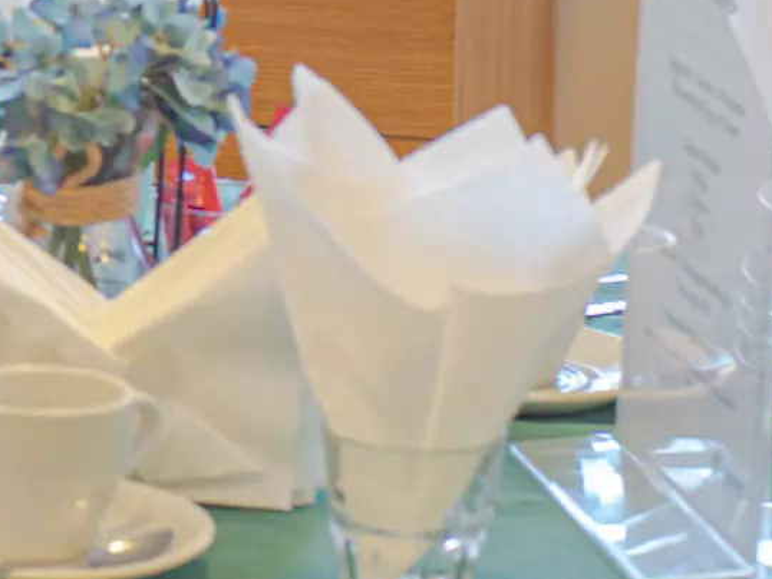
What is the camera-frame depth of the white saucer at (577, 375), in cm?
233.9
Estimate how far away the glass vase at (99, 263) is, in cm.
222.6
